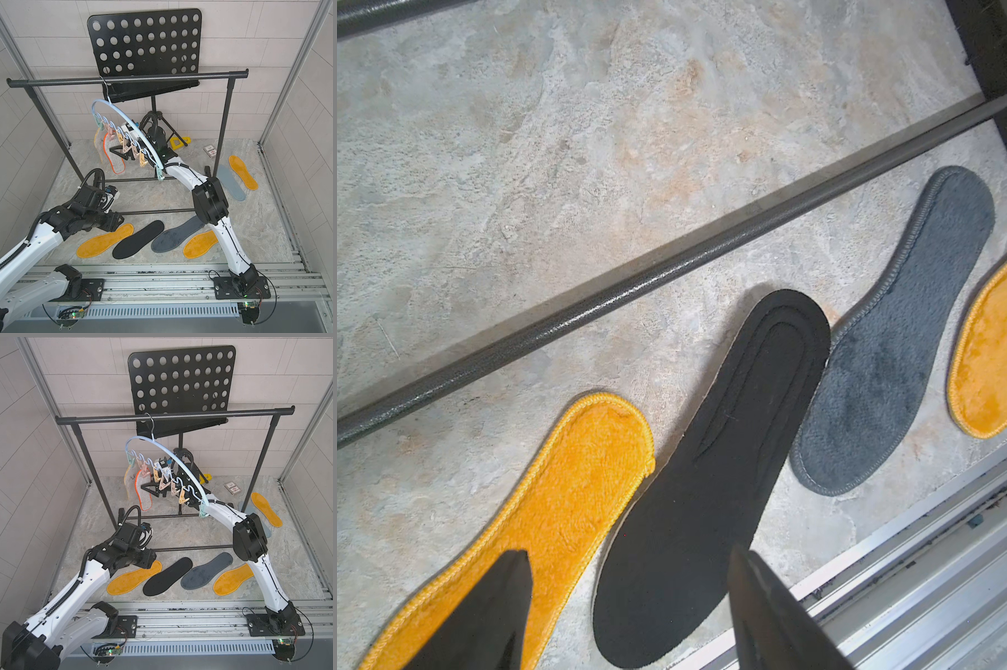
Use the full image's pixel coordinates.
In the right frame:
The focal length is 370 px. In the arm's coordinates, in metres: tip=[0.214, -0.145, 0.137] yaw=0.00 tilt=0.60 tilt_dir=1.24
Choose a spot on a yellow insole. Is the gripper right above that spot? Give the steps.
Yellow insole: at (574, 493)
Spot straight below the gripper: (584, 466)
Gap right in the picture ≈ -0.006 m
Gap up in the picture ≈ -0.014 m
Picture right, in the arm's axes = (cos(yaw), sin(yaw)) = (cos(0.00), sin(0.00)) = (1.000, 0.000)
Picture up, in the arm's axes = (-sin(yaw), cos(yaw)) = (0.000, 1.000)
Move = gap right × picture right + gap up × picture up = -0.006 × (1.000, 0.000) + (-0.014) × (0.000, 1.000) = (-0.006, -0.014) m
Target = tip + move = (0.214, -0.145) + (-0.006, -0.014) = (0.208, -0.159) m
Length of the move = √((-0.006)² + (-0.014)²) = 0.015 m
Lined up (within 0.02 m)? 0.015 < 0.02, so yes
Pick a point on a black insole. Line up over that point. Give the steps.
Black insole: at (718, 464)
Spot straight below the gripper: (584, 466)
Gap right in the picture ≈ 0.082 m
Gap up in the picture ≈ -0.003 m
Picture right, in the arm's axes = (cos(yaw), sin(yaw)) = (cos(0.00), sin(0.00)) = (1.000, 0.000)
Picture up, in the arm's axes = (-sin(yaw), cos(yaw)) = (0.000, 1.000)
Move = gap right × picture right + gap up × picture up = 0.082 × (1.000, 0.000) + (-0.003) × (0.000, 1.000) = (0.082, -0.003) m
Target = tip + move = (0.214, -0.145) + (0.082, -0.003) = (0.296, -0.148) m
Length of the move = √(0.082² + (-0.003)²) = 0.082 m
Lined up to begin with (within 0.02 m)? 0.082 ≥ 0.02, so no
